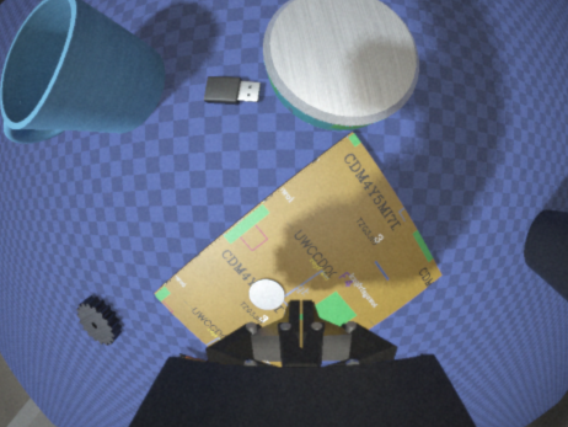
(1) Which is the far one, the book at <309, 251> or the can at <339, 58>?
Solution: The book
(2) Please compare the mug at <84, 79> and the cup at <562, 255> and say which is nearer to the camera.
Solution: The mug
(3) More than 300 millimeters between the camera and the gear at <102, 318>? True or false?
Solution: False
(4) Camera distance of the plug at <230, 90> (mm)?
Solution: 134 millimeters
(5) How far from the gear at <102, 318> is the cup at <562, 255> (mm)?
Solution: 392 millimeters
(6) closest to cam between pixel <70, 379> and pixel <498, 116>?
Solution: Pixel <498, 116>
